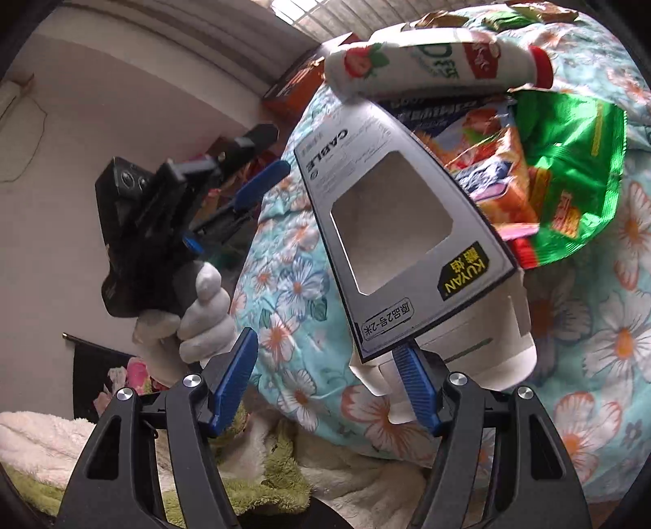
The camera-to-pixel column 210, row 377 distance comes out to 7.8cm.
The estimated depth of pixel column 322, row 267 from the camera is 24.3cm.
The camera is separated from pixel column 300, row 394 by 21.0cm.
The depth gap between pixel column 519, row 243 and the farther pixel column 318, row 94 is 30.5cm.
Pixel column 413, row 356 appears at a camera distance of 8.9cm.
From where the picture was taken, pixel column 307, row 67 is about 82.1cm away.
